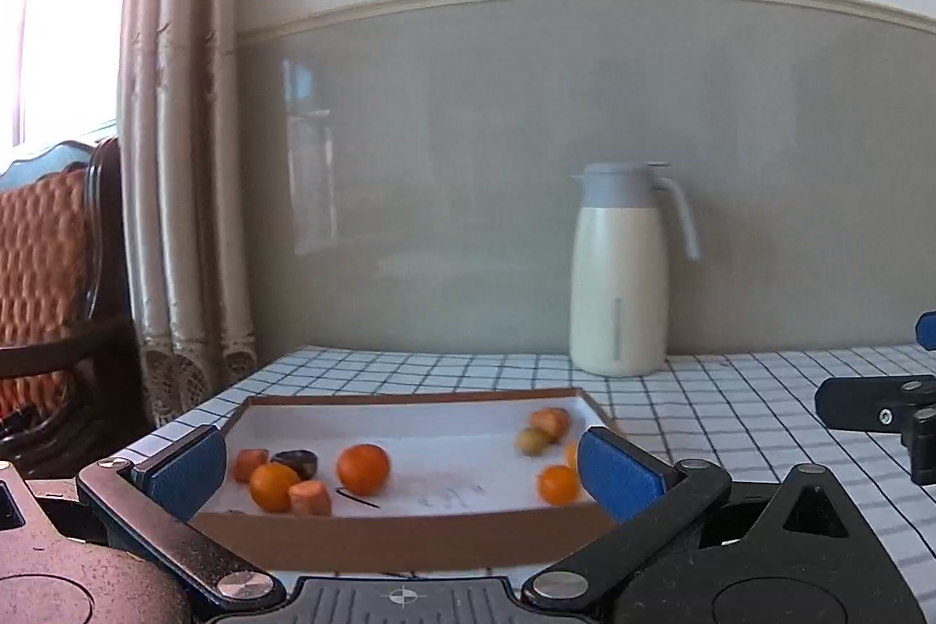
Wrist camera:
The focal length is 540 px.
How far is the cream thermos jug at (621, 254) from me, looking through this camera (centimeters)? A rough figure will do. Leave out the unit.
62

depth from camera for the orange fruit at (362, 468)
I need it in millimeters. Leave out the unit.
398

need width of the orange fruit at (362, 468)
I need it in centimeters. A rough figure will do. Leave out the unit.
4

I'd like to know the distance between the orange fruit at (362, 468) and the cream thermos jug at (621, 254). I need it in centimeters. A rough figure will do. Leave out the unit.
42

